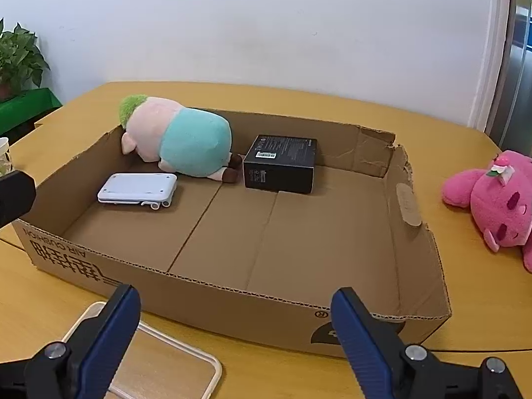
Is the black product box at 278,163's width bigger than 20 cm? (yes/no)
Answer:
no
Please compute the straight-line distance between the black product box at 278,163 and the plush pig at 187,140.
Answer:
Around 13.0 cm.
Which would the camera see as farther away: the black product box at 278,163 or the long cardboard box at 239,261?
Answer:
I think the black product box.
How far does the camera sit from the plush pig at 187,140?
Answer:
Around 41.6 cm.
